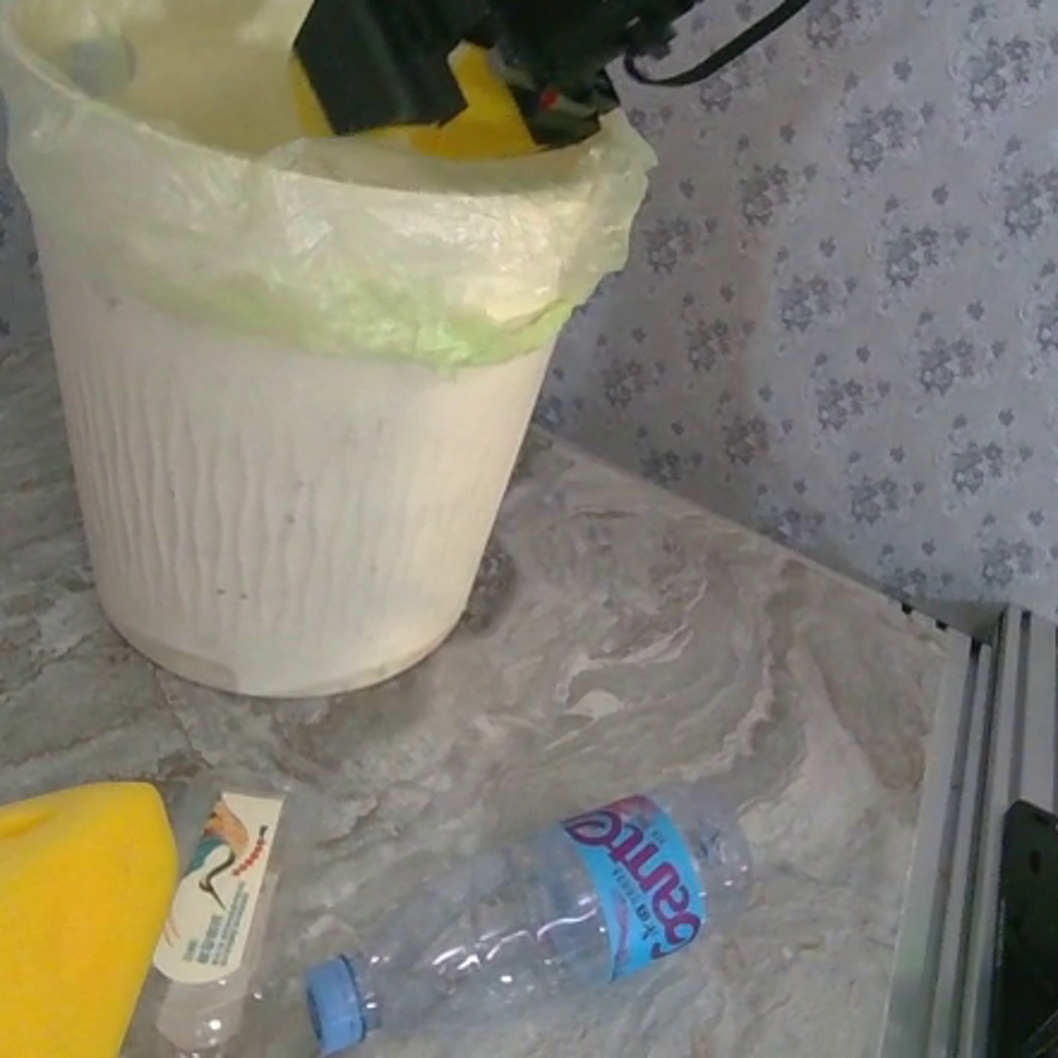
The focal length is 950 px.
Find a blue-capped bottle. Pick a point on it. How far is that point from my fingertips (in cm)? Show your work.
Where the fingertips would meet: at (639, 837), depth ~ 9.3 cm
Blue-capped bottle: at (584, 903), depth ~ 39.7 cm
Ahead = object depth - fingertip depth = 39.7 - 9.3 = 30.4 cm
Right of the fingertips ~ -1.9 cm
Down from the fingertips ~ 14.3 cm
Straight-line distance = sqrt(ahead**2 + right**2 + down**2) = sqrt(30.4**2 + (-1.9)**2 + 14.3**2) = 33.6 cm
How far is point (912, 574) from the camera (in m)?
0.791
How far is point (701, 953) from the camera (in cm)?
45.6
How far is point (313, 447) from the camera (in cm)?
39.3
